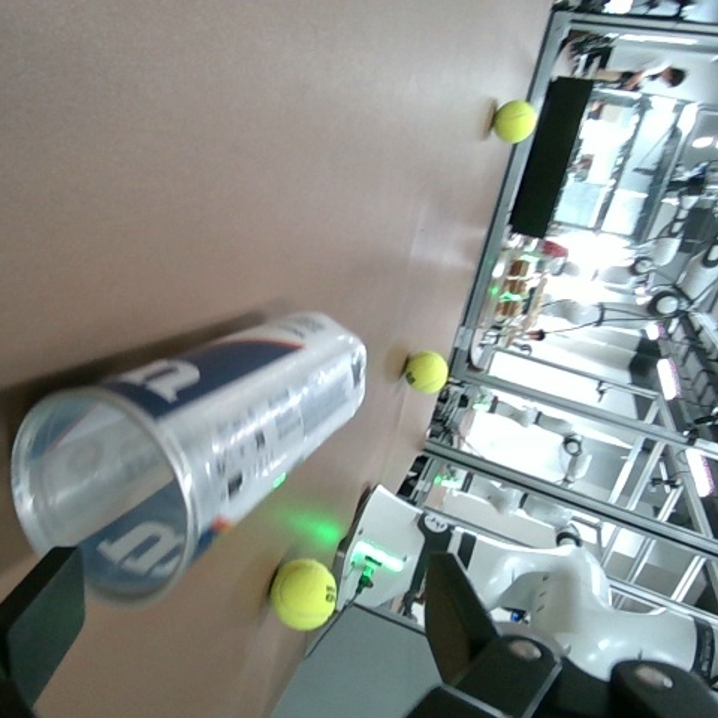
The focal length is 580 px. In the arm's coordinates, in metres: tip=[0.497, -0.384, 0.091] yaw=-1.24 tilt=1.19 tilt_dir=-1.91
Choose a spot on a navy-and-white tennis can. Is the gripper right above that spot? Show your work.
Navy-and-white tennis can: pixel (135, 464)
Going straight down, the gripper lands at: (19, 472)
Gap right in the picture ≈ 0.021 m
Gap up in the picture ≈ -0.001 m
Picture right, in the arm's axes = (cos(yaw), sin(yaw)) = (cos(-1.24), sin(-1.24)) = (0.325, -0.946)
Picture up, in the arm's axes = (-sin(yaw), cos(yaw)) = (0.946, 0.325)
Move = gap right × picture right + gap up × picture up = 0.021 × (0.325, -0.946) + (-0.001) × (0.946, 0.325) = (0.006, -0.020) m
Target = tip + move = (0.497, -0.384) + (0.006, -0.020) = (0.503, -0.404) m
Length of the move = √(0.006² + (-0.020)²) = 0.021 m
Lined up (within 0.02 m)? 0.021 ≥ 0.02, so no
